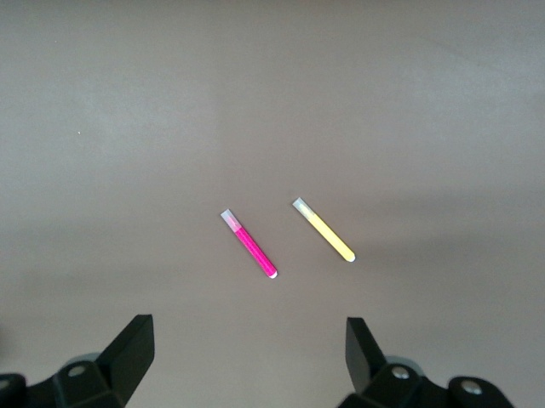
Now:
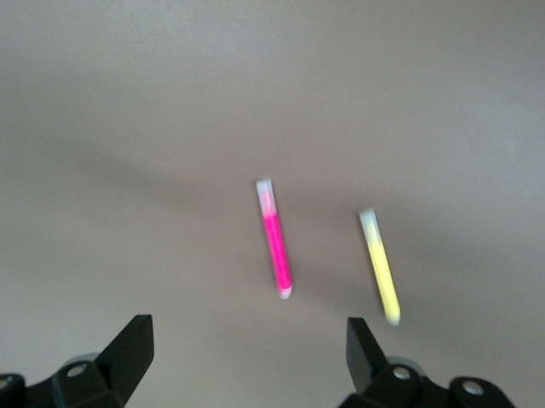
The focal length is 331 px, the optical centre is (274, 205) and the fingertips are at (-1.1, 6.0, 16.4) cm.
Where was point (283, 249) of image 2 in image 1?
[257, 248]
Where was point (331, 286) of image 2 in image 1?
[301, 257]
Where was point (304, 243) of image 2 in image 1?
[269, 238]
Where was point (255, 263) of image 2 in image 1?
[245, 266]
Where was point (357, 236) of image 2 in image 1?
[299, 217]
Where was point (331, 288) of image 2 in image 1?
[302, 259]
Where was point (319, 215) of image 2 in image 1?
[269, 215]
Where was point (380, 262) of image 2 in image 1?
[321, 227]
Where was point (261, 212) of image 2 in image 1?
[232, 230]
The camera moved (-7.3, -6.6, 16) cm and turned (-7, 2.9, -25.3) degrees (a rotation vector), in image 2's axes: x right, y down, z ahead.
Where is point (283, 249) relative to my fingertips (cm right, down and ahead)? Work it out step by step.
Same point in image 1: (257, 248)
Lens distortion: small
Without the rotation = (257, 248) rotated by (7, -2.9, 25.3) degrees = (233, 194)
Parallax in y = 194 − 249 = -55 px
Pixels from centre = 194 − 205 = -11 px
Depth = (focal length × move down − pixels from centre × move ahead) ÷ parallax = (331 × (-6.6) − (-11) × 16) ÷ (-55) = (-2184.6 − (-176)) ÷ (-55) = -2008.6 ÷ (-55) = 36.5 cm
Right of the camera = (x − centre x) × depth ÷ focal length = (283 − 274) × 36.5 ÷ 331 = 1.0 cm
Down from the camera = (y − centre y) × depth ÷ focal length = (249 − 205) × 36.5 ÷ 331 = 4.9 cm
From the fingertips = (right, down, depth) − fingertips = (1.0, 4.9, 36.5) − (-1.1, 6.0, 16.4) = (2.1, -1.1, 20.1) cm
Between the fingers? no
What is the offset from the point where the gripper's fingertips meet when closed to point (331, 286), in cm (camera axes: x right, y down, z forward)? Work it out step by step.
Same point in image 1: (301, 257)
Lens distortion: small
Without the rotation = (301, 257) rotated by (7, -2.9, 25.3) degrees = (269, 220)
Parallax in y = 220 − 286 = -66 px
Pixels from centre = 220 − 205 = 15 px
Depth = (focal length × move down − pixels from centre × move ahead) ÷ parallax = (331 × (-6.6) − 15 × 16) ÷ (-66) = (-2184.6 − 240) ÷ (-66) = -2424.6 ÷ (-66) = 36.7 cm
Right of the camera = (x − centre x) × depth ÷ focal length = (331 − 274) × 36.7 ÷ 331 = 6.3 cm
Down from the camera = (y − centre y) × depth ÷ focal length = (286 − 205) × 36.7 ÷ 331 = 9.0 cm
From the fingertips = (right, down, depth) − fingertips = (6.3, 9.0, 36.7) − (-1.1, 6.0, 16.4) = (7.4, 3.0, 20.3) cm
Between the fingers? no
